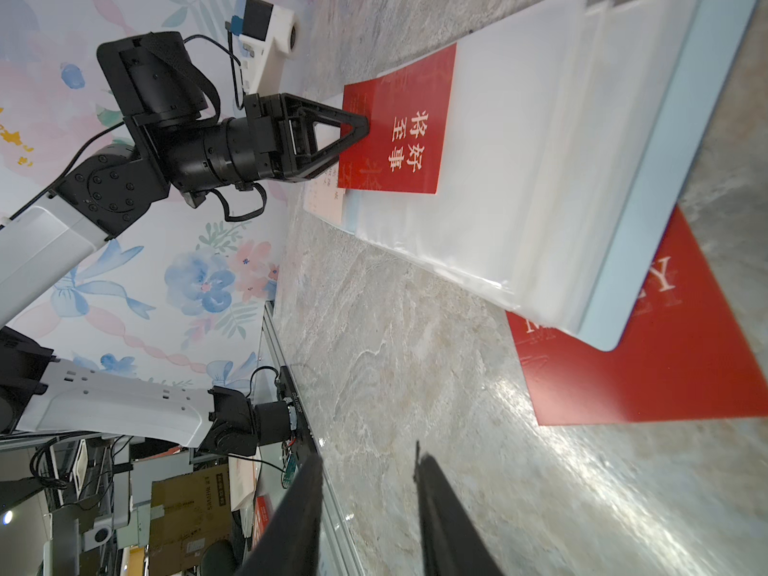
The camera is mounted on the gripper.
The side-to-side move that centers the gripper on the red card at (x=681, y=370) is 13 cm to the right.
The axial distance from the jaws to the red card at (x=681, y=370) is 4 cm.
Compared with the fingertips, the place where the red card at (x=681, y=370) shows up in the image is higher.
